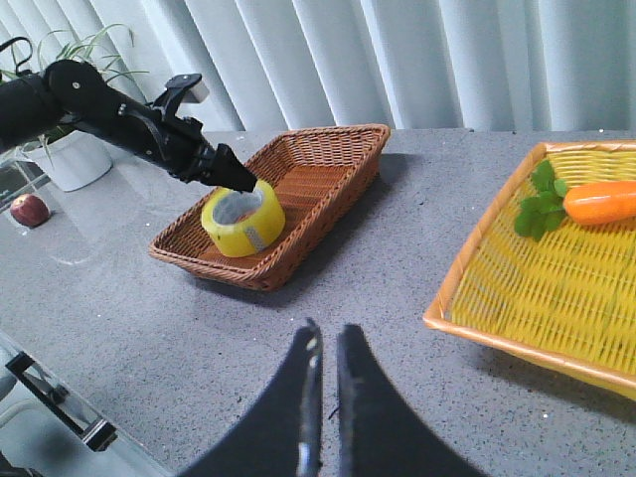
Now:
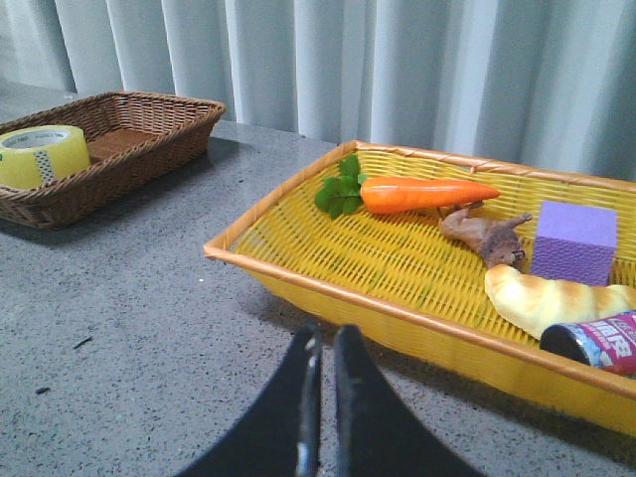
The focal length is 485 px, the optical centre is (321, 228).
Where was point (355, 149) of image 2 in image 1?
[545, 153]
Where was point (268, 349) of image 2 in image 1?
[509, 411]
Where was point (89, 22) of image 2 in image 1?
[244, 67]
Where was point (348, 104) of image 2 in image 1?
[516, 85]
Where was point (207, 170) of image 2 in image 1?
[385, 196]
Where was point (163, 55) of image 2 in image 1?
[314, 80]
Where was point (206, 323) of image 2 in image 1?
[437, 383]
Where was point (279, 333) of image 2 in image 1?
[516, 391]
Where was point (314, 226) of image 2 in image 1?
[520, 255]
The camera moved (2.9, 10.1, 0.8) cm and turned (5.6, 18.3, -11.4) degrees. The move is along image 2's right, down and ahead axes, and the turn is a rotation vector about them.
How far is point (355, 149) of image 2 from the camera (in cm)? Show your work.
Same point in image 1: (545, 153)
Lens distortion: small
Without the rotation = (545, 153) rotated by (-5.6, -18.3, 11.4) degrees = (381, 232)
Disparity in y = 232 - 149 = 83 px
Pixels from centre = 232 - 228 = 4 px
Depth = (focal length · move down - pixels from centre · move ahead) / disparity = (485 · 10.1 - 4 · 0.8) / 83 = (4898.5 - 3.2) / 83 = 4895.3 / 83 = 59.0 cm
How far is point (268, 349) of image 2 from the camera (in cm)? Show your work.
Same point in image 1: (509, 411)
Lens distortion: small
Without the rotation = (509, 411) rotated by (-5.6, -18.3, 11.4) degrees = (308, 473)
Disparity in y = 473 - 349 = 124 px
Pixels from centre = 473 - 228 = 245 px
Depth = (focal length · move down - pixels from centre · move ahead) / disparity = (485 · 10.1 - 245 · 0.8) / 124 = (4898.5 - 196) / 124 = 4702.5 / 124 = 37.9 cm
